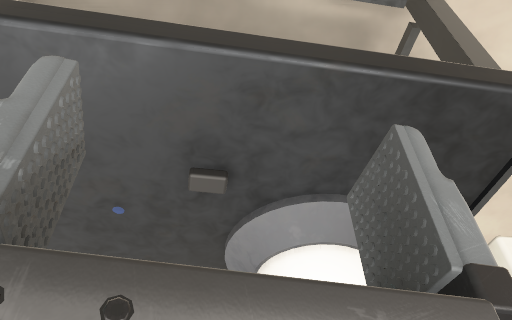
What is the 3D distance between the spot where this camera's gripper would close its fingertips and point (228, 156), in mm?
772

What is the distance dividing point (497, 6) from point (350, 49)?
1039 mm

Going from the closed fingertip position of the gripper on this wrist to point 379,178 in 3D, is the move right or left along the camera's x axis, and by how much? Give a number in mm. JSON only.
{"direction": "right", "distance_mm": 47}

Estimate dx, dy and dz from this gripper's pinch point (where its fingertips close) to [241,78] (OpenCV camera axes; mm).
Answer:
(-20, -148, 624)

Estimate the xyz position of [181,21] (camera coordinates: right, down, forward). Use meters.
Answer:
(-0.279, -0.519, 1.489)

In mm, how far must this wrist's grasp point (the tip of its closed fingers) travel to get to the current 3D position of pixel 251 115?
693

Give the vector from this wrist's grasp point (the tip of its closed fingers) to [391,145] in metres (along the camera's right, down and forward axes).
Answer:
(0.050, 0.002, -0.005)

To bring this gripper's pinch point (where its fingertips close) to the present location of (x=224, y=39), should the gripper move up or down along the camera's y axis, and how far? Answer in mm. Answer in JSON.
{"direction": "up", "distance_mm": 215}

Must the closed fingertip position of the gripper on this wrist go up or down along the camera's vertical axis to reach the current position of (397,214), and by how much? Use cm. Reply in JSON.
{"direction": "down", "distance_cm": 2.2}

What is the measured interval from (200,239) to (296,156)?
412 millimetres

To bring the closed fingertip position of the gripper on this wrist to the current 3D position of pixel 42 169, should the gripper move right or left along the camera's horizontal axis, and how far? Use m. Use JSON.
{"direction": "left", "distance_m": 0.043}

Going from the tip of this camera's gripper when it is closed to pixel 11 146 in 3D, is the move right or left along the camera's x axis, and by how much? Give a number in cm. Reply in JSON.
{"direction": "left", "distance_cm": 4.4}

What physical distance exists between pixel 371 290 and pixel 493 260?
42 mm

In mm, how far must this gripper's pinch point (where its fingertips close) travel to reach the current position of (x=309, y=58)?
641

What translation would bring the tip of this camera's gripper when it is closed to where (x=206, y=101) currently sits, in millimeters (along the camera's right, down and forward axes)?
(-92, -110, 661)

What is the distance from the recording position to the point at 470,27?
4.996ft

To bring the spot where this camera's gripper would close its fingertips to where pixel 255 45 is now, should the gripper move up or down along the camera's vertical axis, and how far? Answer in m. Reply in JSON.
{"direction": "up", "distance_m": 0.205}

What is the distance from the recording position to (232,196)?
1.00 m

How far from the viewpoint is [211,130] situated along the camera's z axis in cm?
84.6

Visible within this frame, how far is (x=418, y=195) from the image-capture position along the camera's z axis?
0.352 ft
